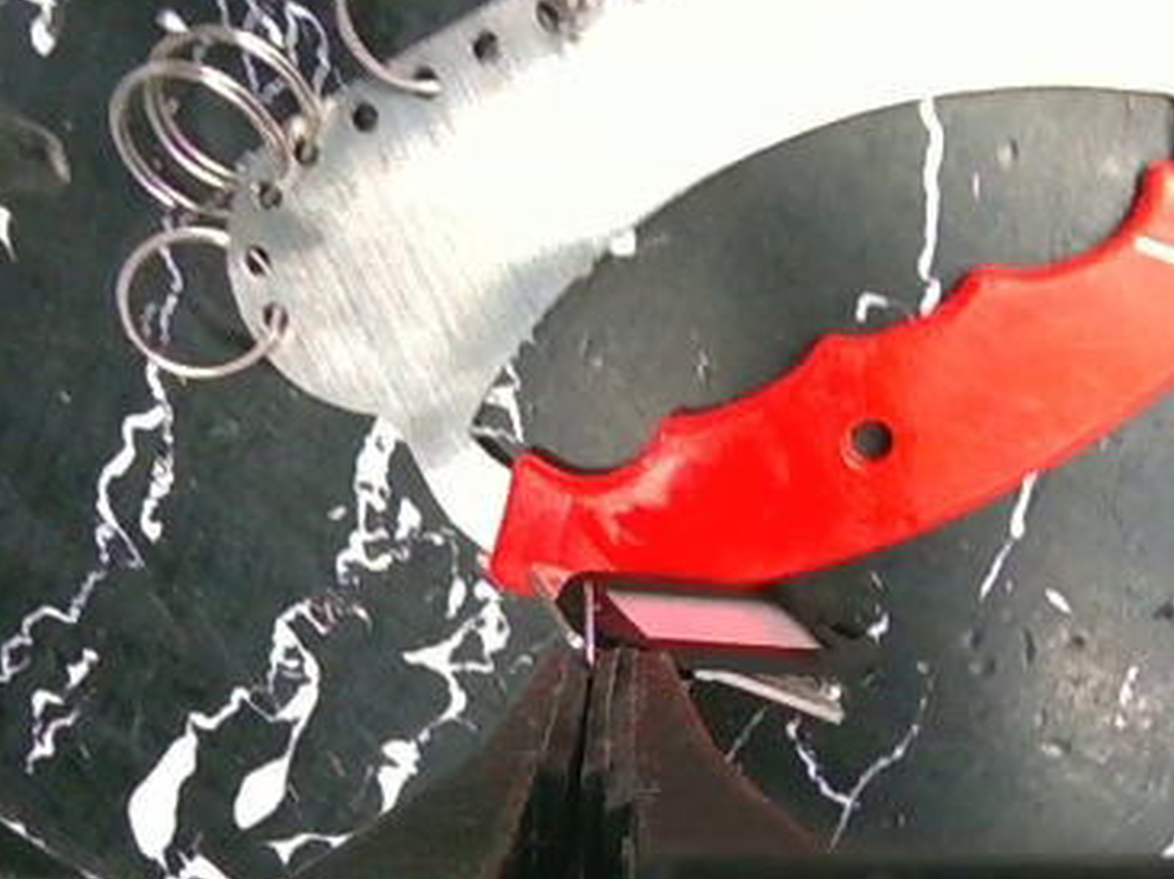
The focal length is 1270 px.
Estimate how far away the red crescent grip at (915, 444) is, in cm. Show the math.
Real size ≈ 2.7 cm
Edge pixels: (866, 338), (950, 519)
Apparent size = √((950 − 866)² + (519 − 338)²) = 200 px
Distance from the camera = focal length × real size ÷ apparent size = 1270 × 2.7 ÷ 200 = 17.1 cm
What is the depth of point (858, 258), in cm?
17.1
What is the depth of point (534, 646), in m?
0.194
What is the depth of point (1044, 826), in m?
0.187
